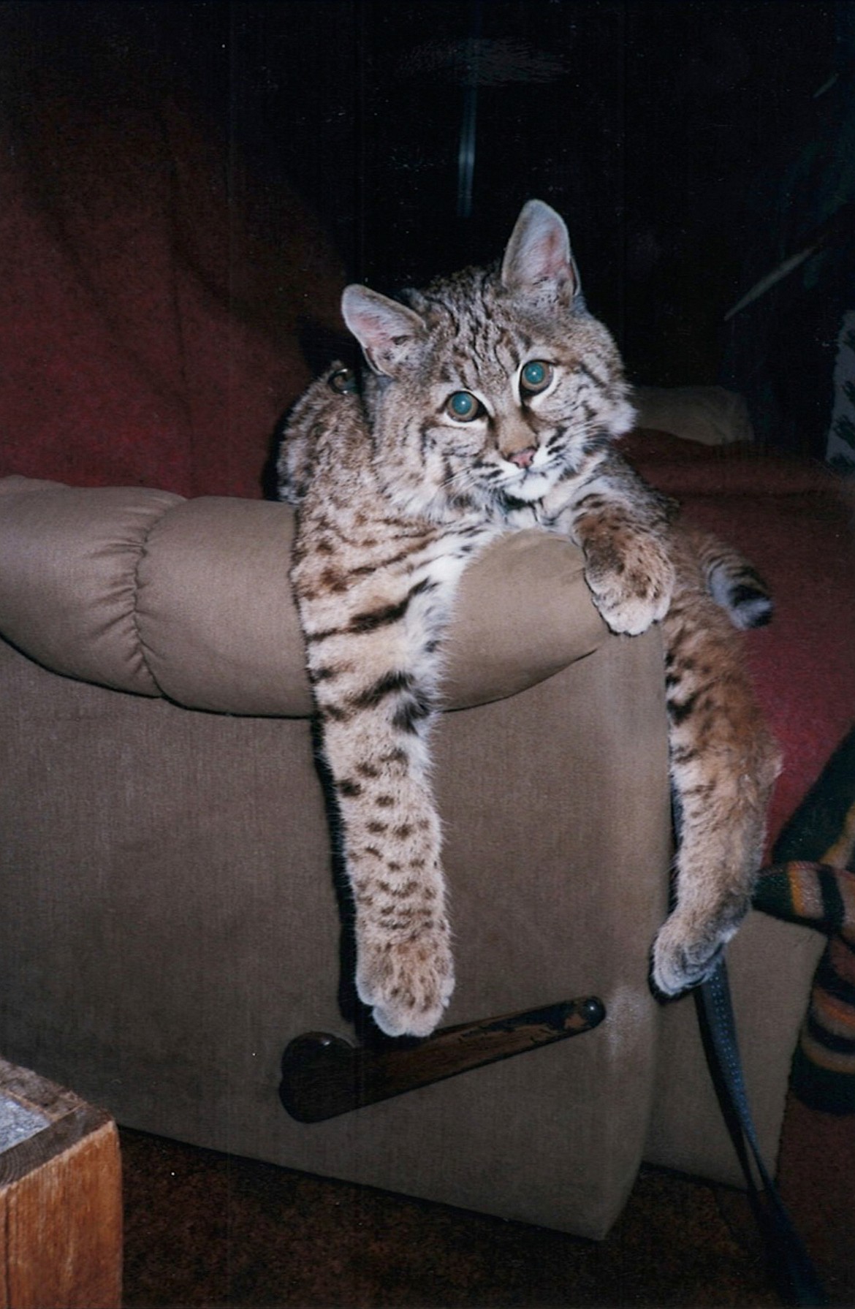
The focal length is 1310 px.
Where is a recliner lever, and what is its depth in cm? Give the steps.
Position in the image: (415, 1060)
Endpoints: (279, 1090), (603, 1014)
Span in pixels = sqrt((603 - 279)**2 + (1090 - 1014)**2) = 333 px
Actual span ~ 21.0 cm
Distance from the camera = focal length * actual span / span in pixels = 1310 * 21.0 / 333 = 82.6 cm
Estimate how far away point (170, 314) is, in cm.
100.6
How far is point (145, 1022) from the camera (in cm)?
88.7
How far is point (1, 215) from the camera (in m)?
0.911
